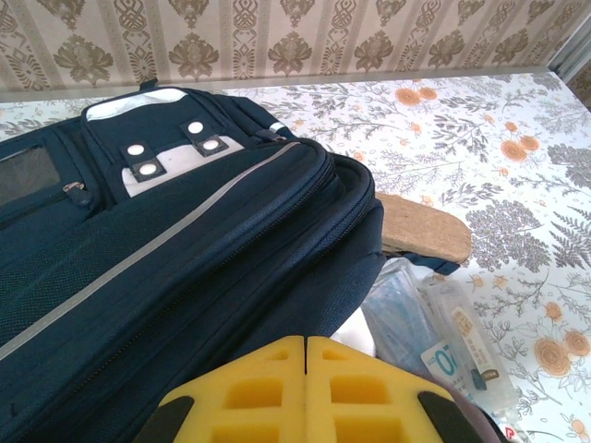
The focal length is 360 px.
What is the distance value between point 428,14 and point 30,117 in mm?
577

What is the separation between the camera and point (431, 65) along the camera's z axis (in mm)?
641

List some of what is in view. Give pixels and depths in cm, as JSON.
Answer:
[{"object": "student bag", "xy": [186, 267], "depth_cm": 14.7}]

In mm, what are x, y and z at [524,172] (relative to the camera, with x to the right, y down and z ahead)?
(332, -74, 525)

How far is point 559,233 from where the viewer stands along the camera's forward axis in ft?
1.558

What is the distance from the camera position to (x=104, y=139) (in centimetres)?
33.7

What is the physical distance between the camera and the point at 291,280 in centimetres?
15.4

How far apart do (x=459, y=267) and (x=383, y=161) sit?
174 millimetres

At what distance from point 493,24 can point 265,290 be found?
2.199 feet

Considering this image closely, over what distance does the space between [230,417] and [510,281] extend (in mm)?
454

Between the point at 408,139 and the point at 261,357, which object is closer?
the point at 261,357

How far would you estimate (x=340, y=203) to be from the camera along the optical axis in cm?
16.8

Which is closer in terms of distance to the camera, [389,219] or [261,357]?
[261,357]

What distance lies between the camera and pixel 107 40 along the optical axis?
0.456 metres

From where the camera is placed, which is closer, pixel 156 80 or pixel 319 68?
pixel 156 80

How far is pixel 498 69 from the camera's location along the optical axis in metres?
0.676

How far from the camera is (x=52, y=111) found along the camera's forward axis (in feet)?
1.475

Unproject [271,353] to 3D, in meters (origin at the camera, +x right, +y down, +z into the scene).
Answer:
(-0.006, 0.030, 0.081)
